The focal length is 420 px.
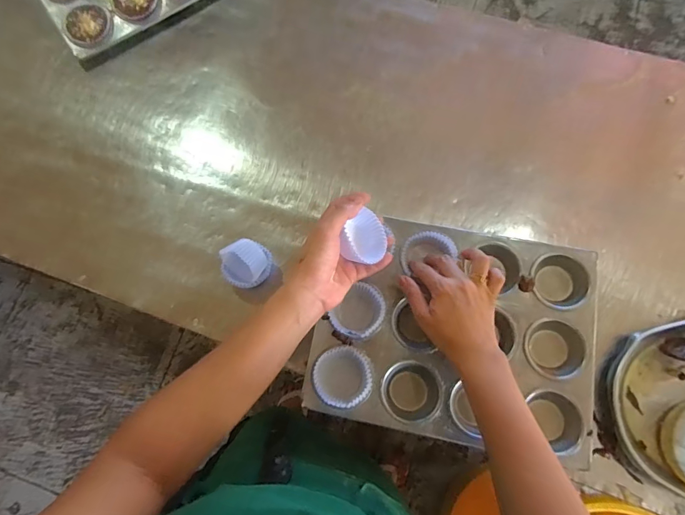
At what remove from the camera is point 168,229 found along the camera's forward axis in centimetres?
58.1

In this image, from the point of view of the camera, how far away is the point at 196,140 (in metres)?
0.612

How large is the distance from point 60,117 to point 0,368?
120.5cm

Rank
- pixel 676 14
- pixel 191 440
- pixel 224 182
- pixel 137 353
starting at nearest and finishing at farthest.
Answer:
pixel 191 440 < pixel 224 182 < pixel 137 353 < pixel 676 14

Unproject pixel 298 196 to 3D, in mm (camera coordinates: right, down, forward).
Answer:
(-65, -88, 599)

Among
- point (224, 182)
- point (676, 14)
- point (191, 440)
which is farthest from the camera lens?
point (676, 14)

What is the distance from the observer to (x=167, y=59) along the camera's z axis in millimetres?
641

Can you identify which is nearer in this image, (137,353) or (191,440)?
(191,440)

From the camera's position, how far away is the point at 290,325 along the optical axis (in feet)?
1.364

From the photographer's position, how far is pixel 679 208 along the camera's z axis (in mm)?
592

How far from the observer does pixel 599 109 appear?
0.634m

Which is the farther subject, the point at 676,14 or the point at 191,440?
the point at 676,14

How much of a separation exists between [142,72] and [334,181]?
1.177ft

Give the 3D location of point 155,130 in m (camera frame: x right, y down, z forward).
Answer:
(-0.287, -0.193, 0.622)

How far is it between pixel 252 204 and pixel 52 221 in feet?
0.992

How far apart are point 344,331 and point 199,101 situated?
0.417m

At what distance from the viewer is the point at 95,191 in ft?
1.951

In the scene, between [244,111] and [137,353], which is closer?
[244,111]

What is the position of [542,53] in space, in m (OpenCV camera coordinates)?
(0.301, -0.309, 0.652)

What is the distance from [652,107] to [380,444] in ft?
3.614

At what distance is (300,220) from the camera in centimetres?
59.4

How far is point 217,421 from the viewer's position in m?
0.388

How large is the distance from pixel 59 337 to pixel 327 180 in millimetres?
1320
